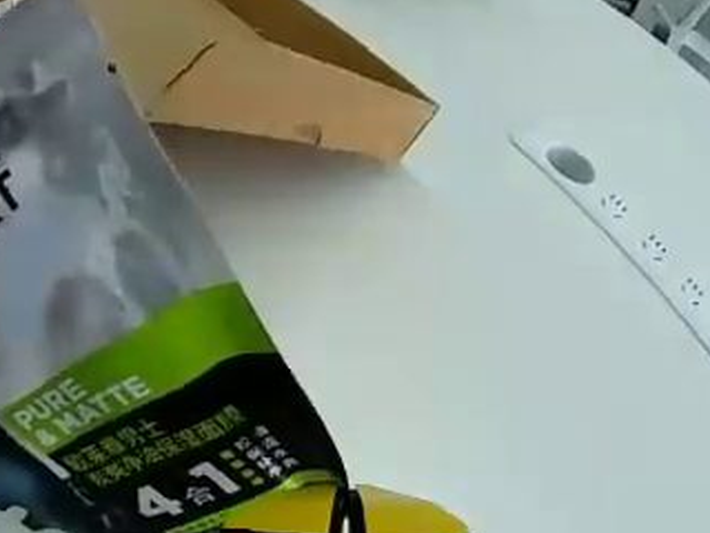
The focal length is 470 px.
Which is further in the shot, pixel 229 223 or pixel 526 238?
pixel 526 238

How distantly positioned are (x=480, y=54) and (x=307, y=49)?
19.0 centimetres

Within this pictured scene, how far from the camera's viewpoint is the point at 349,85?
0.179m

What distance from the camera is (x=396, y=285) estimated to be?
0.224m

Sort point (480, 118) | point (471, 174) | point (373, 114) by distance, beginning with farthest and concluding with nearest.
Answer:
point (480, 118) → point (471, 174) → point (373, 114)

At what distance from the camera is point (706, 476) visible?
0.607ft

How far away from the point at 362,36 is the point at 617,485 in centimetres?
37.6

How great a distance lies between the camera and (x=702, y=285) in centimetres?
27.1

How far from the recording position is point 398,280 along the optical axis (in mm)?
225

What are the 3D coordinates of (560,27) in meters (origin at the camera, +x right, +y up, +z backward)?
(0.266, 0.308, -0.507)

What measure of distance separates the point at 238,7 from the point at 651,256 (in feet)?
1.184

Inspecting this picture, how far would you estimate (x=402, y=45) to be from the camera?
1.227 ft

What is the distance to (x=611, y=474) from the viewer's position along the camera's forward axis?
0.595 ft

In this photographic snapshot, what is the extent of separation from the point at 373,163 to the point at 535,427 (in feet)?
0.561

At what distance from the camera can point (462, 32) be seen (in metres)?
0.419

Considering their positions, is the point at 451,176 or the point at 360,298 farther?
the point at 451,176

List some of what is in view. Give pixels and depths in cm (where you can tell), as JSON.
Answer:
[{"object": "pouch", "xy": [61, 338]}, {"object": "table", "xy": [549, 338], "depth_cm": 22.1}]

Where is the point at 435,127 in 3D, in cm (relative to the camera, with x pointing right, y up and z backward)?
(5.5, 9.4, -30.7)
